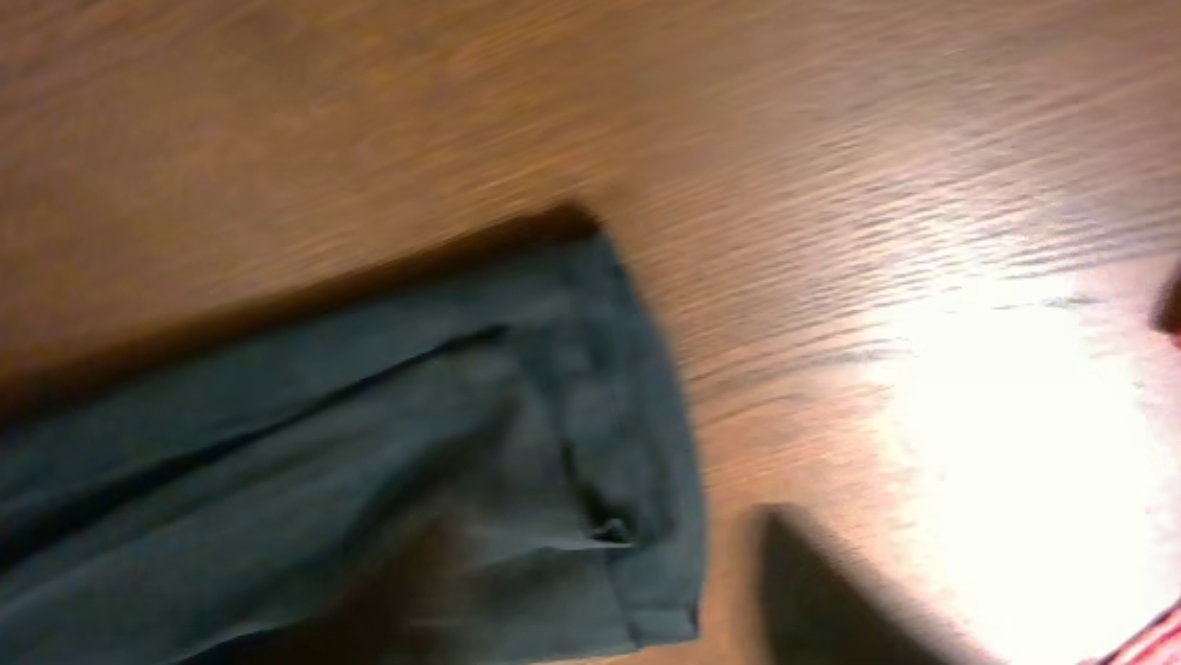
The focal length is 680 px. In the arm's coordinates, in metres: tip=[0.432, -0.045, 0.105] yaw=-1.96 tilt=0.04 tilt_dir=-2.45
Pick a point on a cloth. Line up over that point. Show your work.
Cloth: pixel (166, 521)
Where the gripper would land: (592, 237)
Offset right in the picture ≈ -0.146 m
Offset up in the picture ≈ -0.100 m
Picture right, in the arm's axes = (cos(yaw), sin(yaw)) = (cos(-1.96), sin(-1.96)) = (-0.379, -0.925)
Picture up, in the arm's axes = (-sin(yaw), cos(yaw)) = (0.925, -0.379)
Move = offset right × picture right + offset up × picture up = -0.146 × (-0.379, -0.925) + (-0.100) × (0.925, -0.379) = (-0.037, 0.173) m
Goal = tip + move = (0.432, -0.045) + (-0.037, 0.173) = (0.395, 0.128) m
Distance to move = √((-0.037)² + 0.173²) = 0.177 m
Lined up already (within 0.02 m)? 0.177 ≥ 0.02, so no
